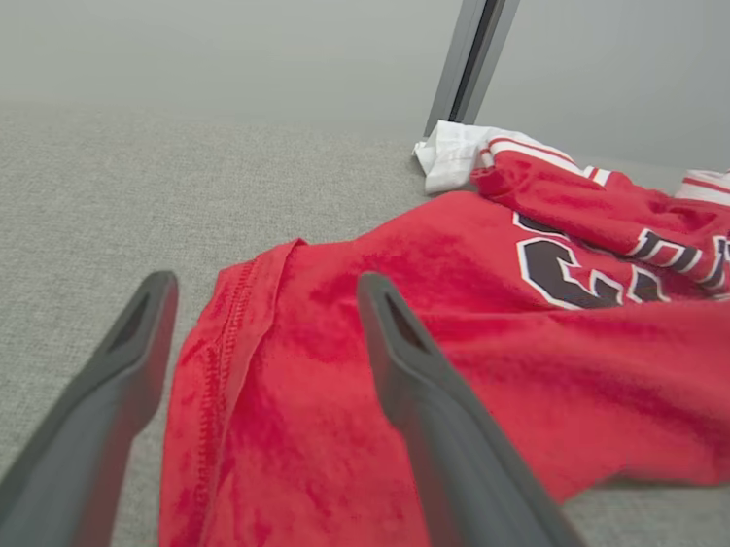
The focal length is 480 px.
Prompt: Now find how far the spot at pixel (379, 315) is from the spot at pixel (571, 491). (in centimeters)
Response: 11.8 cm

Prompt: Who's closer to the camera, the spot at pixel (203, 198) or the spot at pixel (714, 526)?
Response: the spot at pixel (714, 526)

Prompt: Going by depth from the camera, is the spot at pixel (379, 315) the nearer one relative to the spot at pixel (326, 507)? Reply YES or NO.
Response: YES

